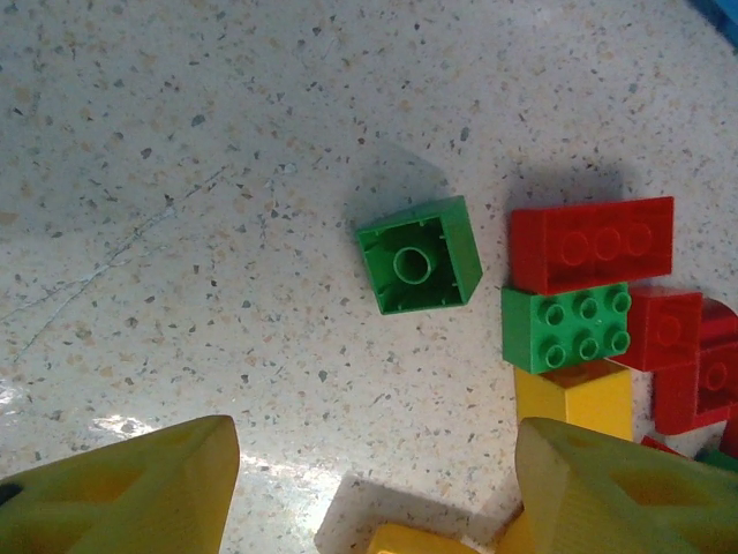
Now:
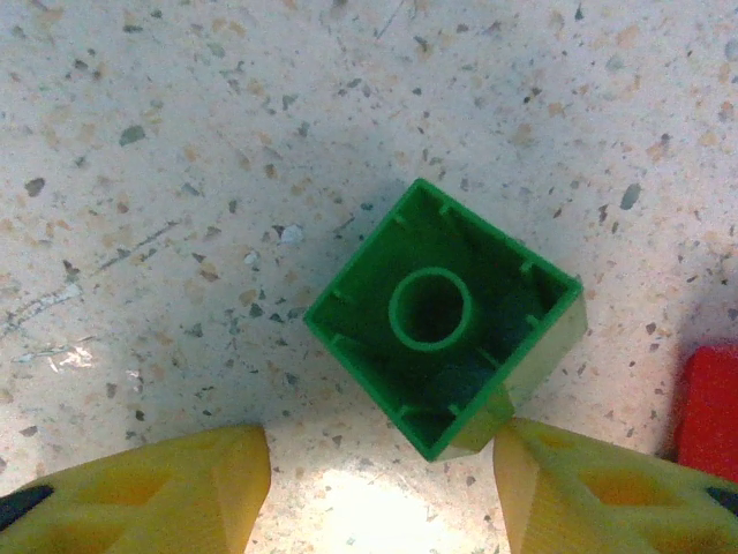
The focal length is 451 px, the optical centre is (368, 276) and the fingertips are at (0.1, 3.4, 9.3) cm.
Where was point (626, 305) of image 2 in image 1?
[473, 194]
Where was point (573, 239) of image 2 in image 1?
[439, 159]
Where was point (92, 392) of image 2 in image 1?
[185, 271]
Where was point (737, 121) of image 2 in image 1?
[510, 91]
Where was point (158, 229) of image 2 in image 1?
[216, 171]
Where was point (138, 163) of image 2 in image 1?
[203, 135]
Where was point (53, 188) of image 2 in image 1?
[156, 153]
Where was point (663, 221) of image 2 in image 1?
[483, 146]
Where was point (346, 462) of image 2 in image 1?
[334, 301]
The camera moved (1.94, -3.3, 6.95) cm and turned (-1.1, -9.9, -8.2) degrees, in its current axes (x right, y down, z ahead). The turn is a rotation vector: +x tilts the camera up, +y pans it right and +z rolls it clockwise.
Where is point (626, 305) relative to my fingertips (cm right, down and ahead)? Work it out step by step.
In image 1: (473, 194)
Lens distortion: small
With the camera's turn undone = (473, 194) rotated by (1.1, 9.9, 8.2) degrees = (572, 202)
Parallax in y = 202 - 305 = -103 px
Pixels from centre = 202 - 276 = -74 px
Depth = (focal length * move down - pixels from centre * move ahead) / parallax = (451 * (-3.3) - (-74) * 6.95) / (-103) = (-1488.3 - (-514.3)) / (-103) = -974 / (-103) = 9.5 cm
Right of the camera = (x - centre x) * depth / focal length = (626 - 368) * 9.5 / 451 = 5.4 cm
Down from the camera = (y - centre y) * depth / focal length = (305 - 276) * 9.5 / 451 = 0.6 cm
Offset = (right, down, depth) - fingertips = (5.4, 0.6, 9.5) - (0.1, 3.4, 9.3) = (5.3, -2.8, 0.2) cm
If I closed now, would that point be between the fingertips? no
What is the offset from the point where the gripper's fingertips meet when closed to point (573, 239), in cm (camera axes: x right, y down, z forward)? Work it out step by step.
In image 1: (439, 159)
Lens distortion: small
With the camera's turn undone = (439, 159) rotated by (1.1, 9.9, 8.2) degrees = (540, 162)
Parallax in y = 162 - 239 = -77 px
Pixels from centre = 162 - 276 = -114 px
Depth = (focal length * move down - pixels from centre * move ahead) / parallax = (451 * (-3.3) - (-114) * 6.95) / (-77) = (-1488.3 - (-792.3)) / (-77) = -696 / (-77) = 9.0 cm
Right of the camera = (x - centre x) * depth / focal length = (573 - 368) * 9.0 / 451 = 4.1 cm
Down from the camera = (y - centre y) * depth / focal length = (239 - 276) * 9.0 / 451 = -0.7 cm
Offset = (right, down, depth) - fingertips = (4.1, -0.7, 9.0) - (0.1, 3.4, 9.3) = (4.0, -4.1, -0.3) cm
If I closed now, would that point be between the fingertips? no
